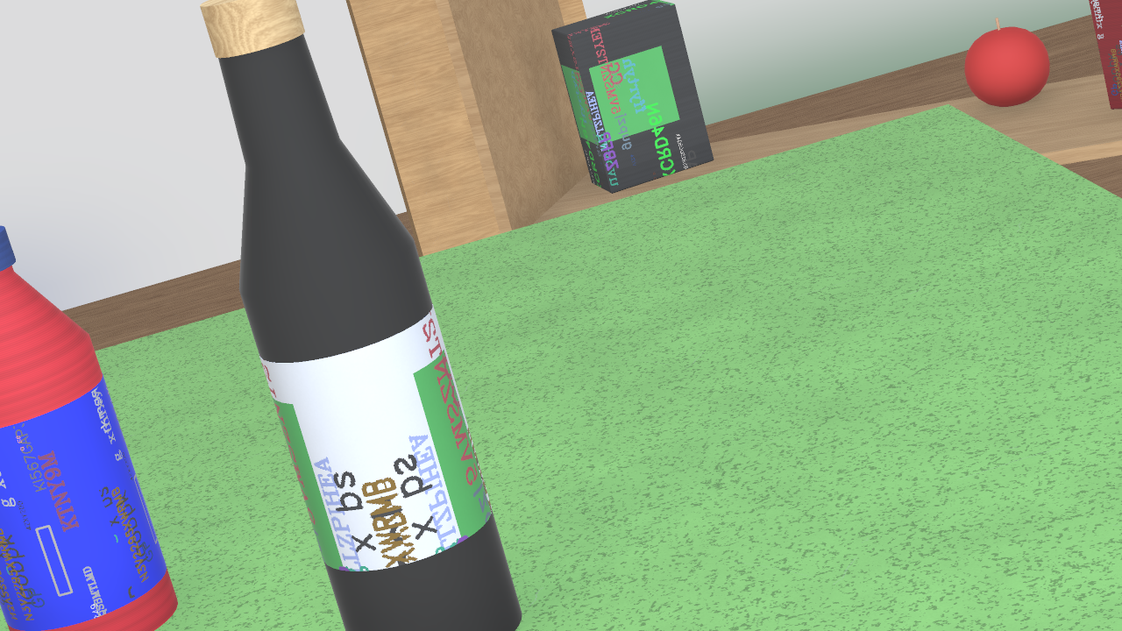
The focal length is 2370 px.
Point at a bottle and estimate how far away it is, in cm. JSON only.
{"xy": [353, 352], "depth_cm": 76.3}
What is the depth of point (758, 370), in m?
1.007
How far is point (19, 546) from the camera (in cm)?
87.7
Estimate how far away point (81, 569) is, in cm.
88.0
